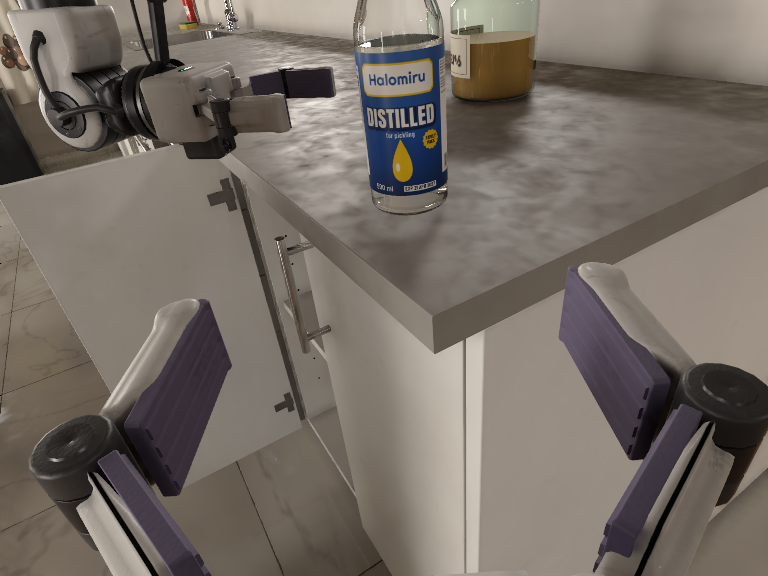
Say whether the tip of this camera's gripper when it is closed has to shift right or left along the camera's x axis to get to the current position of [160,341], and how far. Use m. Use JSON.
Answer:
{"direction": "left", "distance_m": 0.055}

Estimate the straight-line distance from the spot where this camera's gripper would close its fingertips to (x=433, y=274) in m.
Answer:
0.19

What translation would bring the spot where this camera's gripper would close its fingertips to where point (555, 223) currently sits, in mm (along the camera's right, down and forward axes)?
(128, -57, 228)

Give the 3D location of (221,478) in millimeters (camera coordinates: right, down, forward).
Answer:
(-431, 505, 1279)

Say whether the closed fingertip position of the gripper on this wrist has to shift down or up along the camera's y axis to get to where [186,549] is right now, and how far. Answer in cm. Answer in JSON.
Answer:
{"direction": "down", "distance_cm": 3.1}

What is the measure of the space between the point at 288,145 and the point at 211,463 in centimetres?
81.0

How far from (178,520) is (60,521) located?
1.025 feet

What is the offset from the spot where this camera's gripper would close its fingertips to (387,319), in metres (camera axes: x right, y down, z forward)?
(0.002, 0.022, 0.318)

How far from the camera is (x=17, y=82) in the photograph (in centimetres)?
355.6

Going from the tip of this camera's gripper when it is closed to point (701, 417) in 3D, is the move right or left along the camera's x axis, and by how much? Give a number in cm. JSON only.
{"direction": "right", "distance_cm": 5.5}

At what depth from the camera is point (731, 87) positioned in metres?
0.63

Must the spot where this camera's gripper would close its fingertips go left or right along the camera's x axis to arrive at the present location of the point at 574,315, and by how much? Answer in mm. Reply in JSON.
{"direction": "right", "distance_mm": 48}

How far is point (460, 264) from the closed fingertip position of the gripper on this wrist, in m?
0.20

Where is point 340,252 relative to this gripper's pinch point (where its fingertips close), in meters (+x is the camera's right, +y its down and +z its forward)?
(-0.036, -0.036, 0.244)

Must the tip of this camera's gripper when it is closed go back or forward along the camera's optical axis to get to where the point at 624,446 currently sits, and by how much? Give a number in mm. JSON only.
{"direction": "back", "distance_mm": 32}

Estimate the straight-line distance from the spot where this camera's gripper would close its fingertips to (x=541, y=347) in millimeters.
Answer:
258

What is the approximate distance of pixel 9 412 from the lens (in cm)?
156.6

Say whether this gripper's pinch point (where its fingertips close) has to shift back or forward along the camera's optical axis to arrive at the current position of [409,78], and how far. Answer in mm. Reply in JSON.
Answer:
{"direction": "forward", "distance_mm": 202}

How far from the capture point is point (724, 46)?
2.118ft

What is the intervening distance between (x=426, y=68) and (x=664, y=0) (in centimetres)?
57.0
